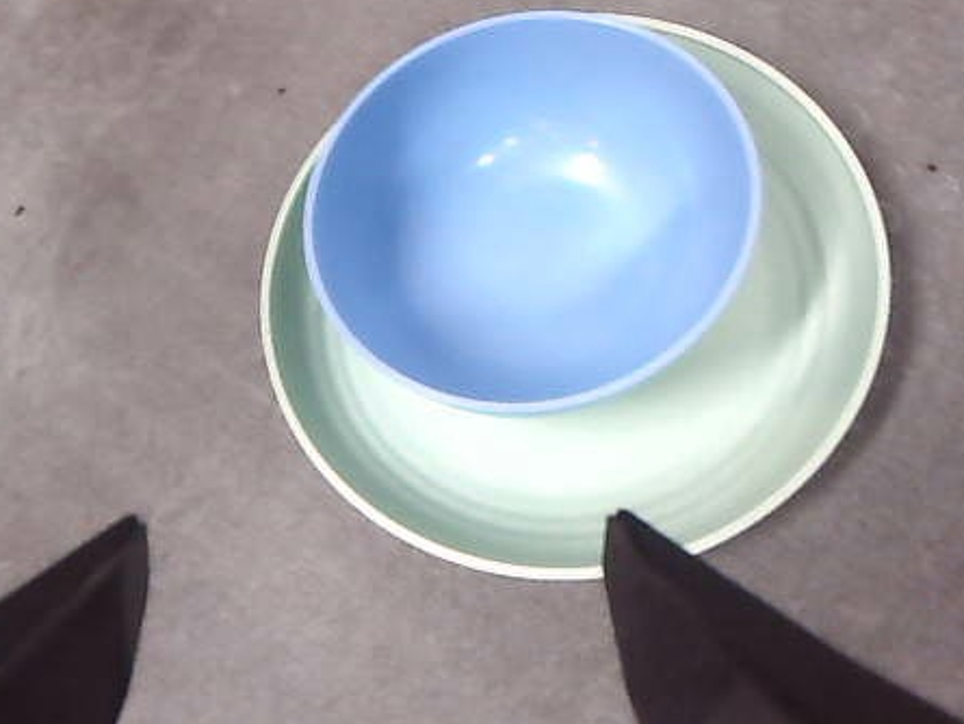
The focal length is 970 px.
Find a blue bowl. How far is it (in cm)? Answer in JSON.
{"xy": [531, 217], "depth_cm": 35.6}
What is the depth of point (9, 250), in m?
0.407
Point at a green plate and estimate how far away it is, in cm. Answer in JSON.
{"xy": [718, 438], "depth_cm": 30.7}
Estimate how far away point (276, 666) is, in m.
0.317
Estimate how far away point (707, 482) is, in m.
0.299
